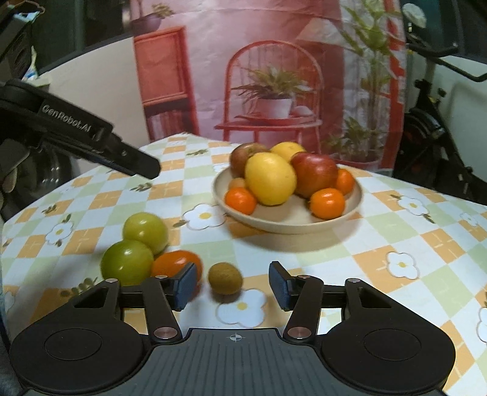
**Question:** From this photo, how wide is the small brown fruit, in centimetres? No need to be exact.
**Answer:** 3

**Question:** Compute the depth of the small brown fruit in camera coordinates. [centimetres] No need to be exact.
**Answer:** 15

